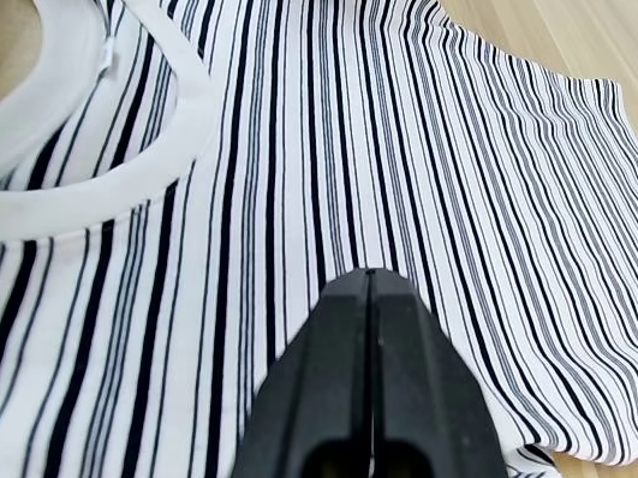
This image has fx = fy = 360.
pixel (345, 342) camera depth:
2.6 inches
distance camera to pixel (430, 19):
11.6 inches
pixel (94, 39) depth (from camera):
7.0 inches
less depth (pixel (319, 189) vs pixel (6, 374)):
Pixel (6, 374)
